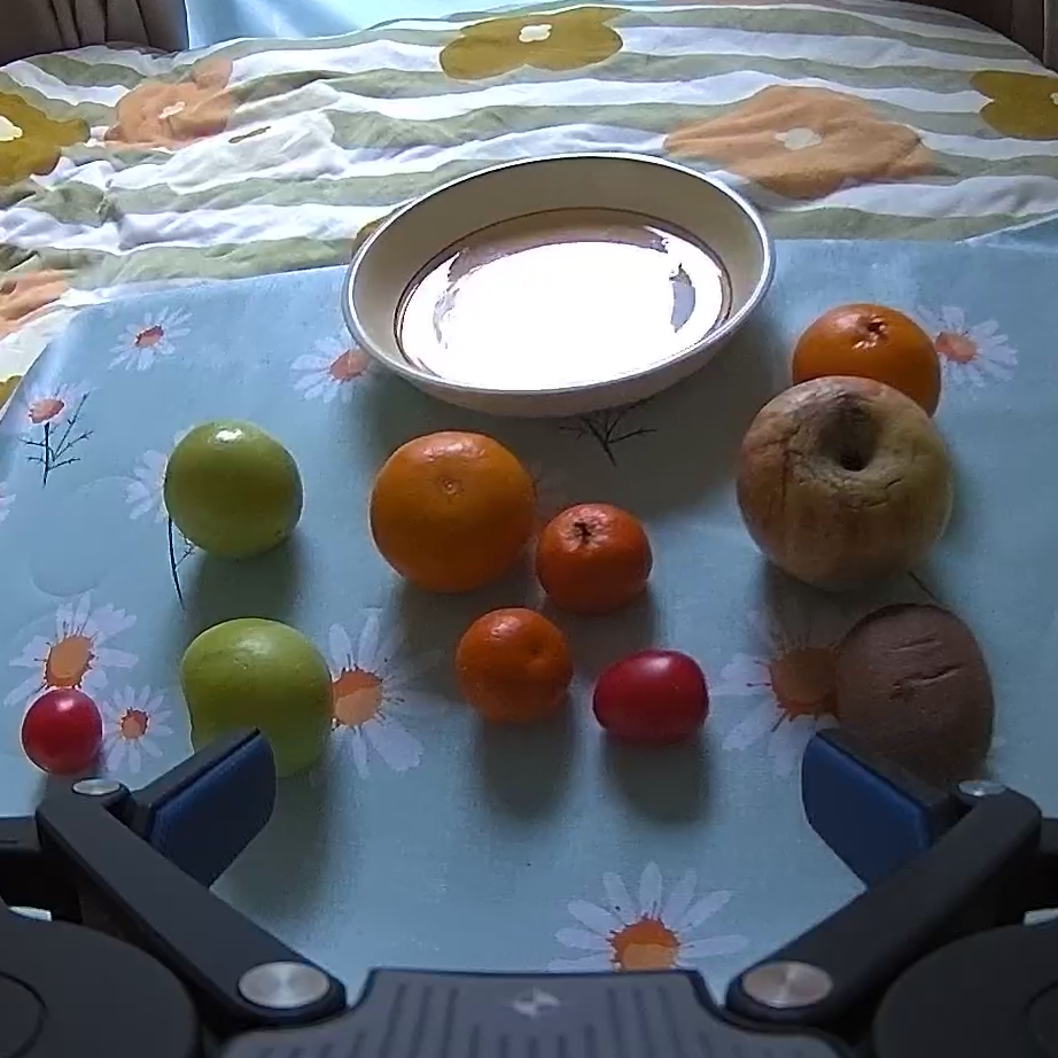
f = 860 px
Between the green round fruit @ (232, 479) and the small red tomato @ (652, 697), the tinier object in reality is the small red tomato.
direction to move the small red tomato @ (652, 697) to reach the green round fruit @ (232, 479), left or right: left
Vertical direction of the small red tomato @ (652, 697) from the green round fruit @ (232, 479) in the frame: down
In this photo, the way the green round fruit @ (232, 479) must go, left or right, to reach the plate @ (557, 281) is right.
Pushing the small red tomato @ (652, 697) to the plate @ (557, 281) moves it, in depth from the camera, farther
The vertical direction in the picture that takes the green round fruit @ (232, 479) to the plate @ (557, 281) is up.
